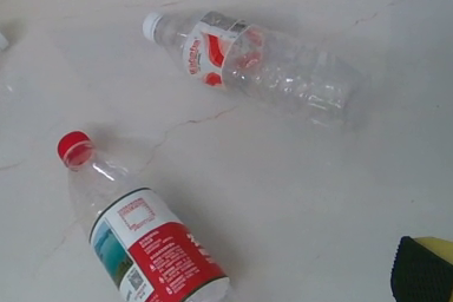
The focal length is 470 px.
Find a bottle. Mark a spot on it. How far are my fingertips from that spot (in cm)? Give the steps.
Where the fingertips would meet: pixel (167, 257), depth: about 9.4 cm
Bottle: pixel (166, 277), depth: about 30.8 cm
Ahead = object depth - fingertip depth = 30.8 - 9.4 = 21.4 cm
Right of the fingertips: about 0.3 cm
Down from the fingertips: about 9.0 cm
Straight-line distance = sqrt(ahead^2 + right^2 + down^2) = sqrt(21.4^2 + 0.3^2 + 9.0^2) = 23.2 cm
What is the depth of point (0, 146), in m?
0.50
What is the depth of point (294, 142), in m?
0.40
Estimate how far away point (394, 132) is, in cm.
37.7
